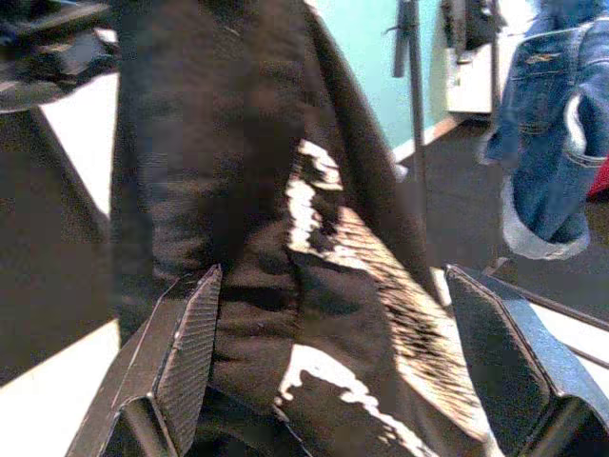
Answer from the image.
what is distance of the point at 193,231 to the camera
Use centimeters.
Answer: 10.5 cm
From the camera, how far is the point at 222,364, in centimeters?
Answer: 10.7 cm
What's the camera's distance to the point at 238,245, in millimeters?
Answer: 115 mm
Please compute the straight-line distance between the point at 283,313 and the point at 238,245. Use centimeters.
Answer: 2.7 cm
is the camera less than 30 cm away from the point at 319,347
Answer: Yes
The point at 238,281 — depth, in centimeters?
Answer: 11.5 cm
